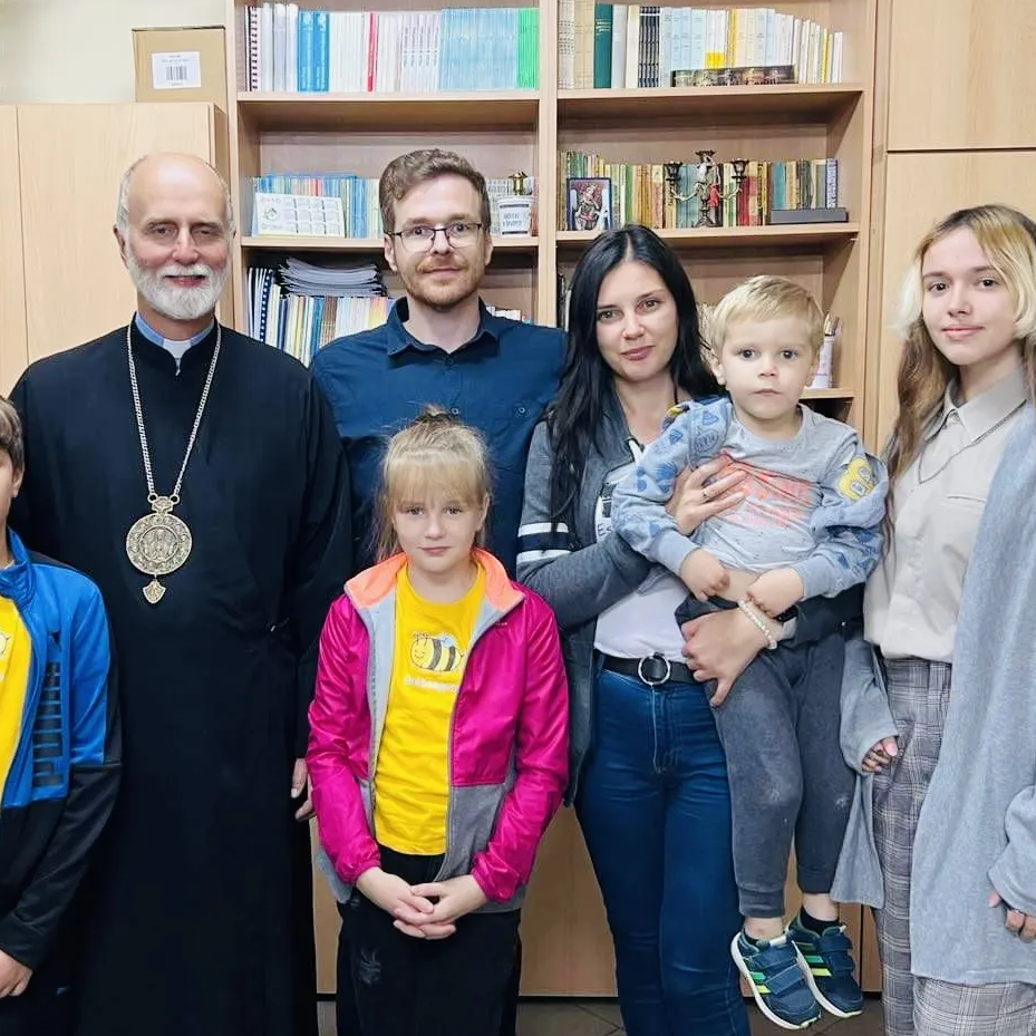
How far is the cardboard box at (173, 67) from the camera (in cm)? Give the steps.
Edges: (133, 67), (226, 67)
Real size ~ 23.9 cm
Size in pixels = 226 - 133 = 93 px
Focal length ~ 1130 px
Distance = focal length * real size / size in pixels = 1130 * 23.9 / 93 = 290.4 cm
